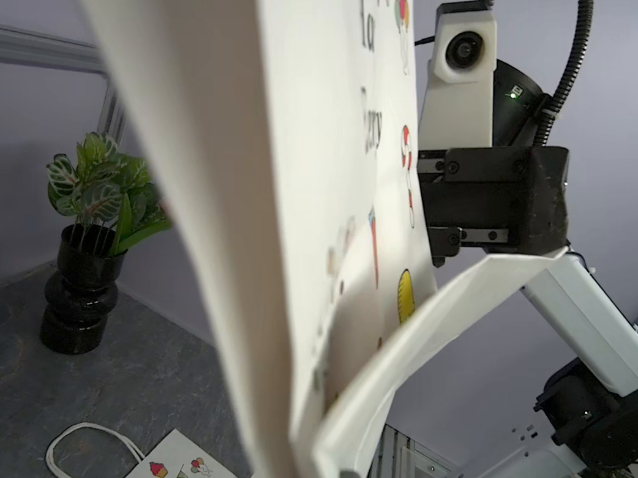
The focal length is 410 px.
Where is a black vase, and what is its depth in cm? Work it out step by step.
Location: (81, 287)
Endpoints: (72, 353), (91, 226)
Span in pixels = √((91 - 72)² + (353 - 226)²) = 128 px
Actual span ≈ 19.3 cm
Depth = focal length · actual span / span in pixels = 410 · 19.3 / 128 = 61.8 cm
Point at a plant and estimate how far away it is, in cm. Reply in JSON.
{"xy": [101, 190], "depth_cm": 60.2}
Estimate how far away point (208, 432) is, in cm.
66.2
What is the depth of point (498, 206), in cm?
24.8
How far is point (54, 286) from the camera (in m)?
0.628
